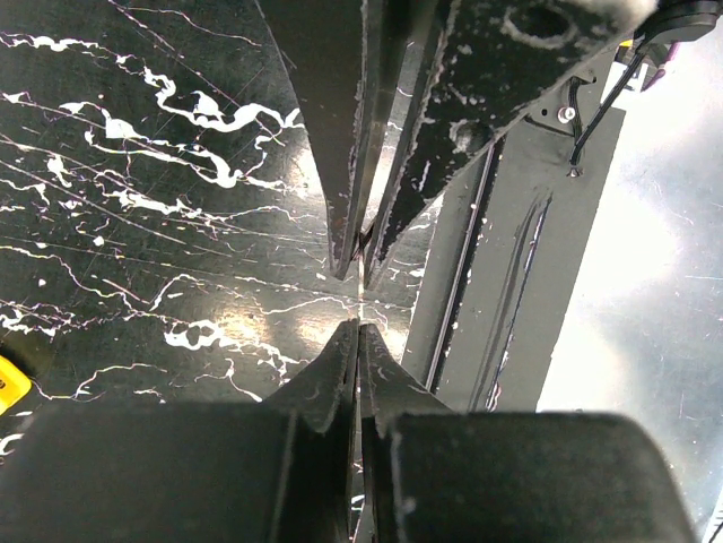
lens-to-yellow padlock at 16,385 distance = 306 mm
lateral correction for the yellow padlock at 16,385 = left
